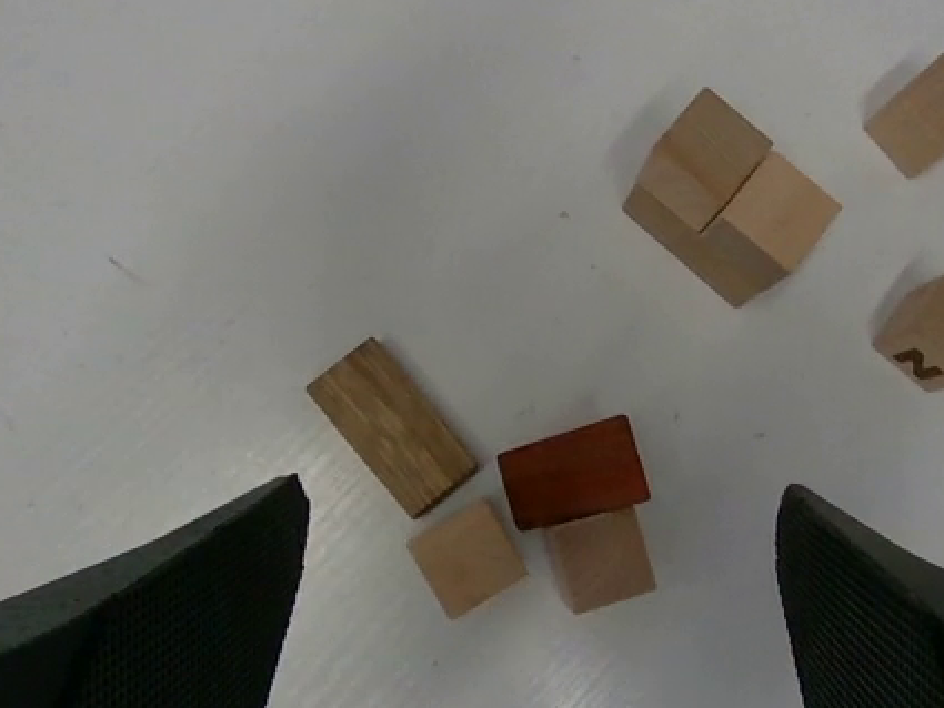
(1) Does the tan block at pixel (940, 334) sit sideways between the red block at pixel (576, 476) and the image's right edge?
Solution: Yes.
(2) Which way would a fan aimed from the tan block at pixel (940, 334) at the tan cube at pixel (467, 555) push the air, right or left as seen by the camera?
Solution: Left.
